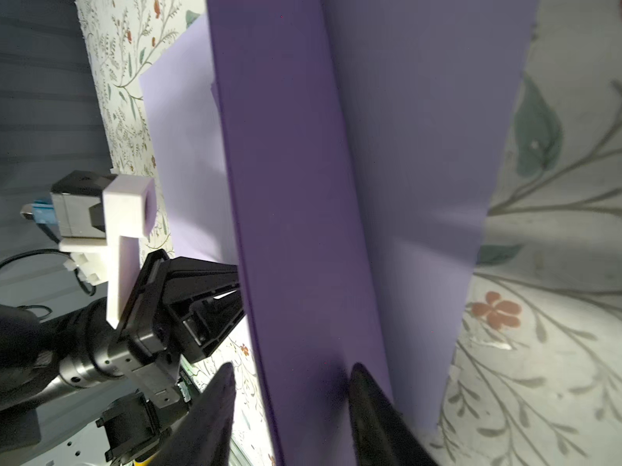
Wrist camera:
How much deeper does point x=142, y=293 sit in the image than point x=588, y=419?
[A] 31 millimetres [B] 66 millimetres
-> [B]
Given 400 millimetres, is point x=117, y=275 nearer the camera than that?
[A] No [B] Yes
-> [B]
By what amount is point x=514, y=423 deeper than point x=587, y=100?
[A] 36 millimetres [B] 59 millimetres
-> [A]
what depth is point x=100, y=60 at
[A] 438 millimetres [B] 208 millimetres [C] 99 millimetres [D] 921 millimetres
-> [A]
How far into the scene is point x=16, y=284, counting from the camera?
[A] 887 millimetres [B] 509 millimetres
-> [B]
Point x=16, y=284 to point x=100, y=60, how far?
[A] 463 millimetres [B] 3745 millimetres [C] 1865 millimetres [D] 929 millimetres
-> [A]
